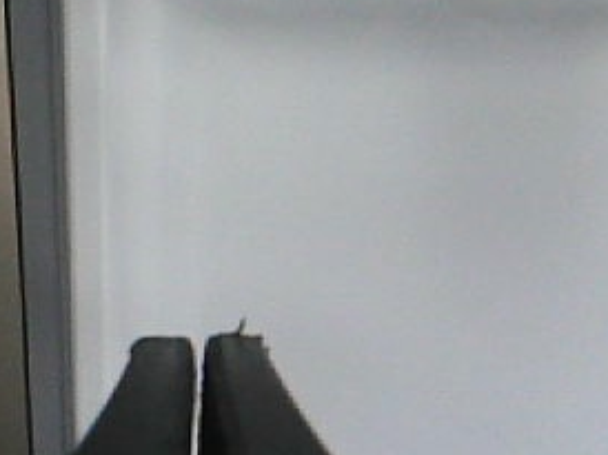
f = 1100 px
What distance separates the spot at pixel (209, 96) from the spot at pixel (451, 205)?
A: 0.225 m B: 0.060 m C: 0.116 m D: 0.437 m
C: 0.116 m
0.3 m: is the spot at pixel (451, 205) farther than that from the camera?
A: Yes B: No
A: Yes
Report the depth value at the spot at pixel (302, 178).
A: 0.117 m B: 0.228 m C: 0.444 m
C: 0.444 m
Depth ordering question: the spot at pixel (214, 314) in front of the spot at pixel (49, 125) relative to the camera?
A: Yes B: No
B: No
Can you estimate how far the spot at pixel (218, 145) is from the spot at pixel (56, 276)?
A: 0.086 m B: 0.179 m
A: 0.086 m
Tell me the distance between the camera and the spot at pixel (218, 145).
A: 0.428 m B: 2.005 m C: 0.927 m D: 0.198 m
A: 0.428 m
